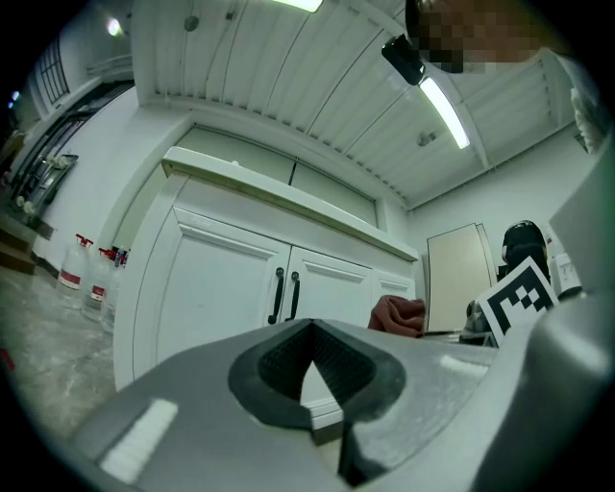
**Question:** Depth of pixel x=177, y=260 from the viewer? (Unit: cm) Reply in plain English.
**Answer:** About 23.0 centimetres.

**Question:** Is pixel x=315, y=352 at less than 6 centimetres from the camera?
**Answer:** No

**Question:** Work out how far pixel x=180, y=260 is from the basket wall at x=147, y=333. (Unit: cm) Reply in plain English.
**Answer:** I can't see the basket wall here.

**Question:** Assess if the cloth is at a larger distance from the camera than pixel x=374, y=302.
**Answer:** No

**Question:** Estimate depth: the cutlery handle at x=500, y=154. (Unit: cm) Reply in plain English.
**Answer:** I don't see the cutlery handle anywhere in the frame.

